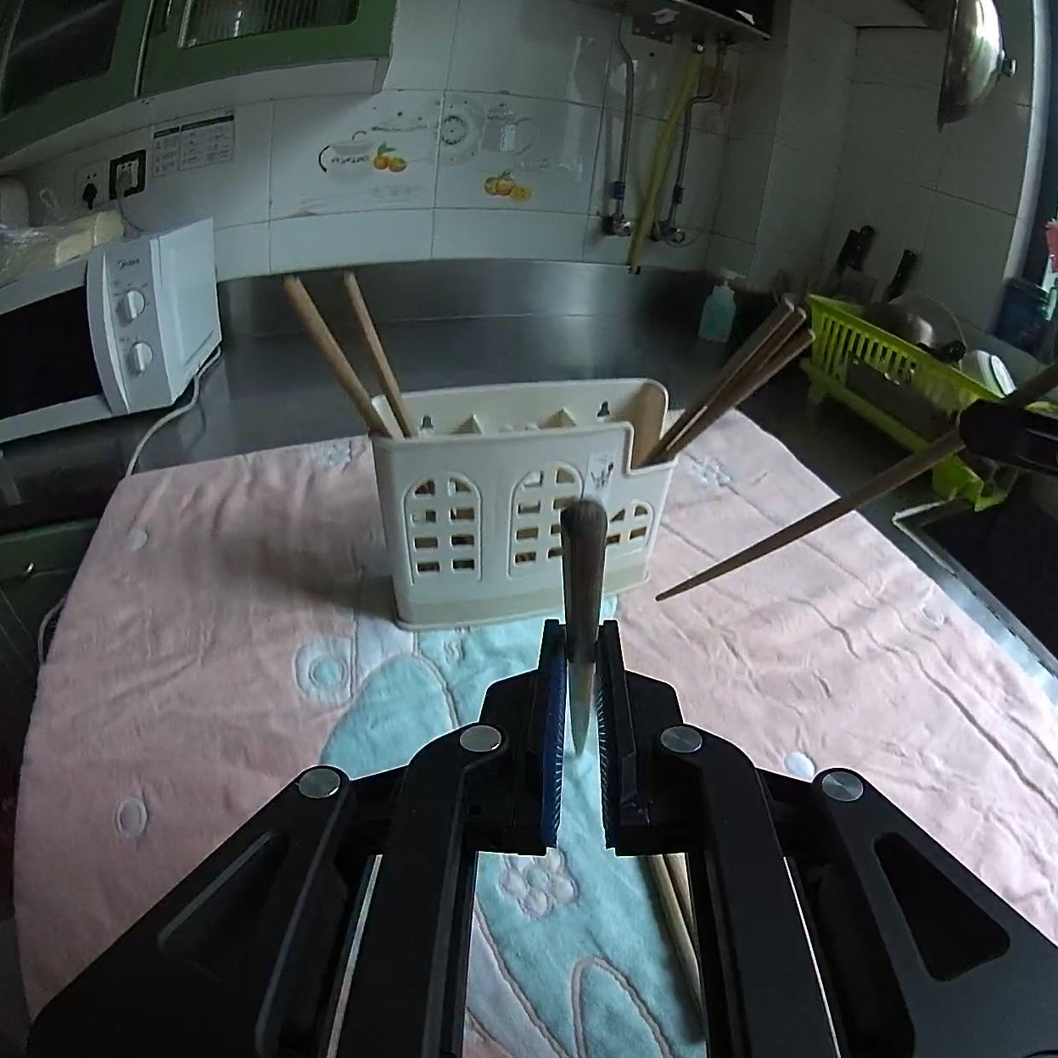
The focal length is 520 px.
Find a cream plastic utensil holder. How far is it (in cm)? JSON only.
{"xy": [477, 493], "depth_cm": 28.7}
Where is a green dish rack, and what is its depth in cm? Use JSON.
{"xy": [844, 339], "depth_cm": 75.3}
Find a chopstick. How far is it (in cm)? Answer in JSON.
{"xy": [321, 332], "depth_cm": 20.8}
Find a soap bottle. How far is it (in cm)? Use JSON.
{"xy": [717, 316], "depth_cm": 105.1}
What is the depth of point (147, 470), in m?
0.437
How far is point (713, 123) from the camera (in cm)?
93.3
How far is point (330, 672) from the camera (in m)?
0.291
